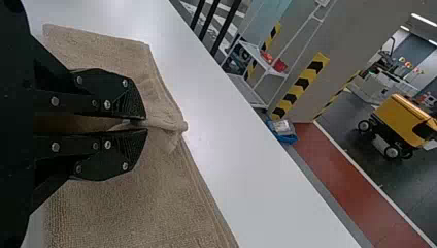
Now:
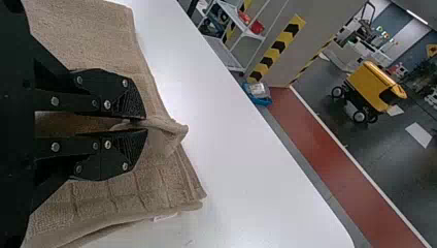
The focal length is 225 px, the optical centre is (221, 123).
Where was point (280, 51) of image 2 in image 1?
[304, 87]
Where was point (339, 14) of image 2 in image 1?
[364, 51]
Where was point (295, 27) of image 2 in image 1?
[319, 64]
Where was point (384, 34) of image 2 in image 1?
[408, 64]
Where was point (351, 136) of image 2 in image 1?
[385, 174]
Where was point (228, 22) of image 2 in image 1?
[249, 60]
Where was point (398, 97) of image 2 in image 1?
[434, 131]
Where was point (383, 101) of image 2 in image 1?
[418, 136]
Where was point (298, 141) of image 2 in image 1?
[327, 181]
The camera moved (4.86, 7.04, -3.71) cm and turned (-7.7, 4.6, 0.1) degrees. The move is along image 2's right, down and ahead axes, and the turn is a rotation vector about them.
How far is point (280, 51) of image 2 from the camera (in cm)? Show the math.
In image 1: (304, 87)
Lens distortion: small
With the camera's turn undone = (304, 87) rotated by (7.7, -4.6, -0.1) degrees = (286, 56)
Parallax in x = 286 - 280 = 6 px, too small to triangulate
Estimated depth ≈ 217.7 cm
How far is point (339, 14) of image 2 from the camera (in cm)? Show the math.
In image 1: (364, 51)
Lens distortion: small
With the camera's turn undone = (364, 51) rotated by (7.7, -4.6, -0.1) degrees = (346, 20)
Parallax in x = 346 - 339 = 7 px, too small to triangulate
Estimated depth ≈ 220.4 cm
